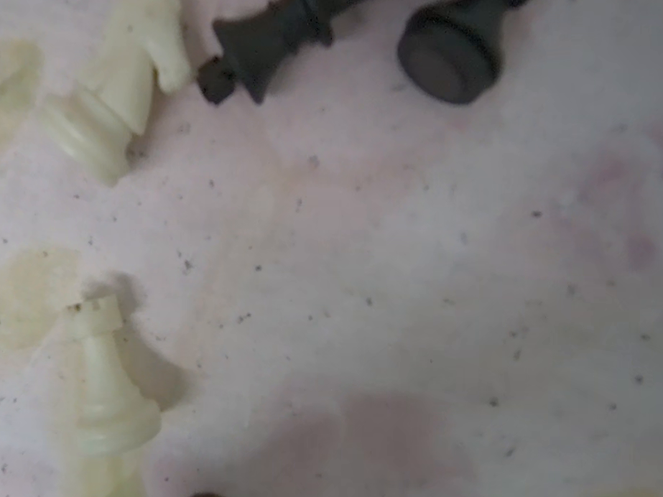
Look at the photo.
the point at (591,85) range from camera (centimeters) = 9.6
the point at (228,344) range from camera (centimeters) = 9.7
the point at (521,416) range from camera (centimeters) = 10.6
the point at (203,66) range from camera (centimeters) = 8.1
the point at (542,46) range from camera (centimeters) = 9.5
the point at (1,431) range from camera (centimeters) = 9.5
